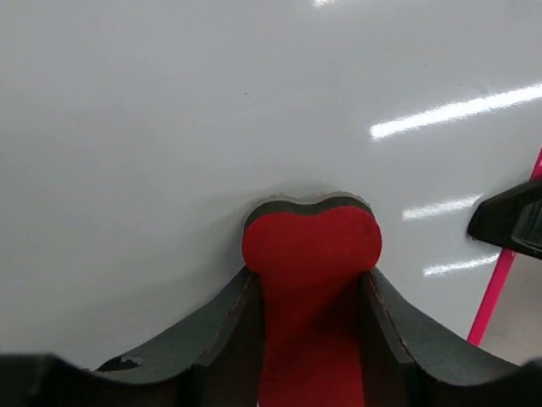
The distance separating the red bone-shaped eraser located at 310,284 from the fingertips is 14 millimeters.
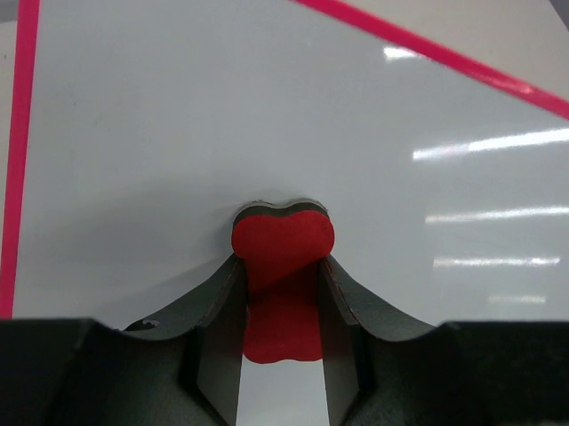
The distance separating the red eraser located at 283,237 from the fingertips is 24 millimeters.
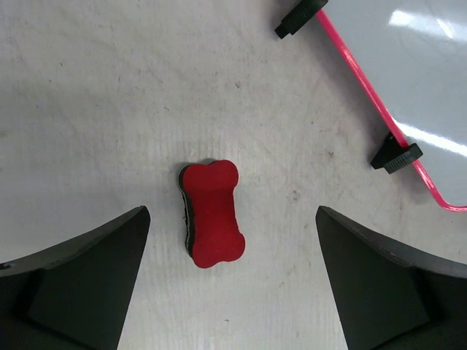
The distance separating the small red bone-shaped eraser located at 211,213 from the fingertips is 43 millimeters.
